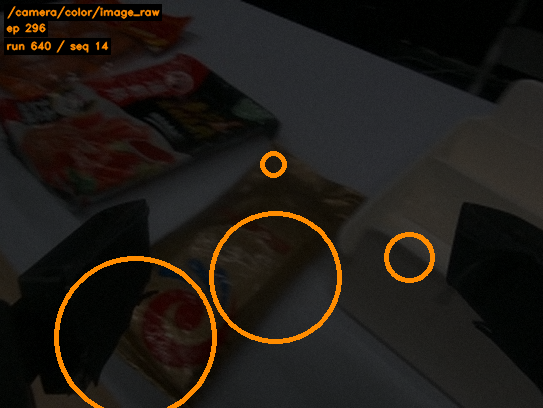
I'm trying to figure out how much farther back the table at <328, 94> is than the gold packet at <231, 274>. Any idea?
Roughly 215 millimetres.
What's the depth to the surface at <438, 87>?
The camera is 479 millimetres from the surface at <438, 87>.
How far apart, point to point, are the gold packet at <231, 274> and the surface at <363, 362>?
Estimated: 94 millimetres.
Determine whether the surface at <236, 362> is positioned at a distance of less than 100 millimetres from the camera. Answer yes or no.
No
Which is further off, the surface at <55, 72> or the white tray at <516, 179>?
the surface at <55, 72>
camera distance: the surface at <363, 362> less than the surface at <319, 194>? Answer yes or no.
Yes
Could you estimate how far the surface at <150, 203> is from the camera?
Depth: 289 millimetres.
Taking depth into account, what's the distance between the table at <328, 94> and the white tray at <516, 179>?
roughly 219 millimetres
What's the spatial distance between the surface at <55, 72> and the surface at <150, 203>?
Estimated: 206 millimetres.
